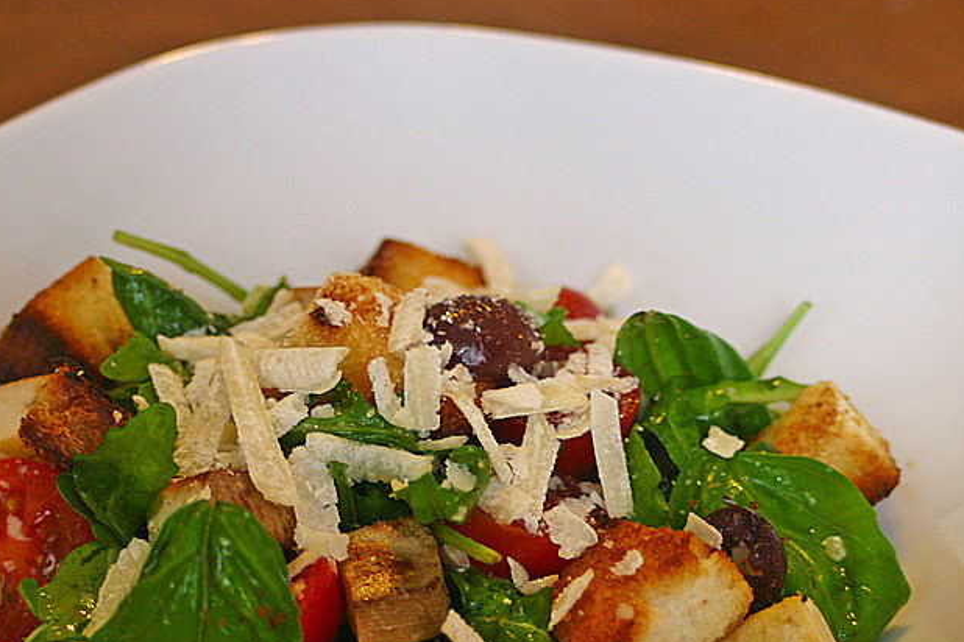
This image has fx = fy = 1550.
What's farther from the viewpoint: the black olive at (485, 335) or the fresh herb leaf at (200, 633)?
the black olive

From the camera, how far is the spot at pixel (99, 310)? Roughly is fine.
approximately 0.25 m

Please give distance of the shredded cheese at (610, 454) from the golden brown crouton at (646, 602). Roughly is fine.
approximately 0.03 m

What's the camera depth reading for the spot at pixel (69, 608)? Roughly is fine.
approximately 0.22 m

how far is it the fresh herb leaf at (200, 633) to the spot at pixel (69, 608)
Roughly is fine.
approximately 0.03 m

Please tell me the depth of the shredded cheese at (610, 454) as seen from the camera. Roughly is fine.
approximately 0.23 m

